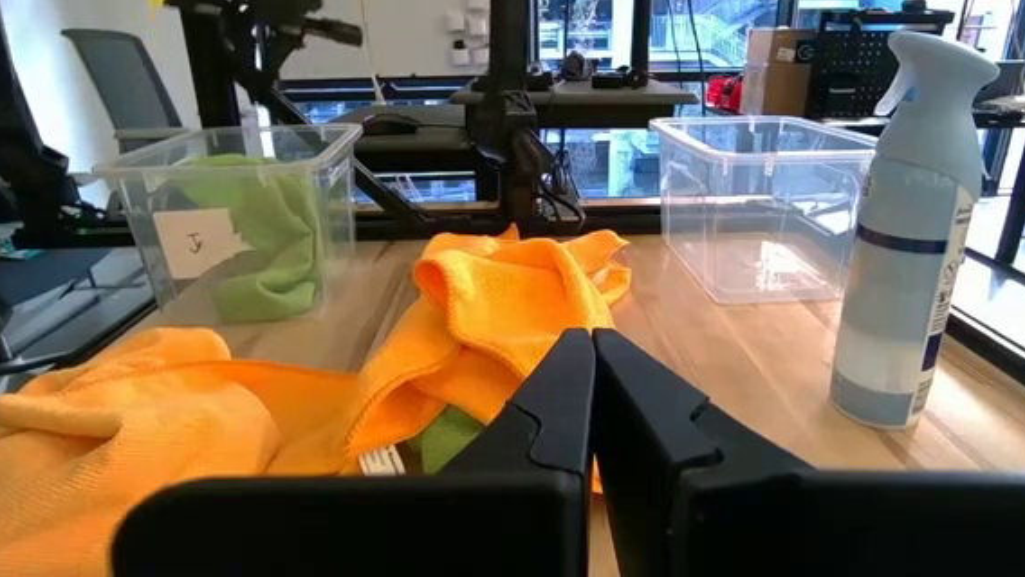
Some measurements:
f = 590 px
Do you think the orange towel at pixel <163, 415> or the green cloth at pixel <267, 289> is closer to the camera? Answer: The orange towel.
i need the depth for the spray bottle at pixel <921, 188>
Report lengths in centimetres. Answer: 33.0 centimetres.
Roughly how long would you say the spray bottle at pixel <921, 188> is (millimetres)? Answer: 238 millimetres.
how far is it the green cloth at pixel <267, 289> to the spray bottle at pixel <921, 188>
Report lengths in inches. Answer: 20.1 inches.
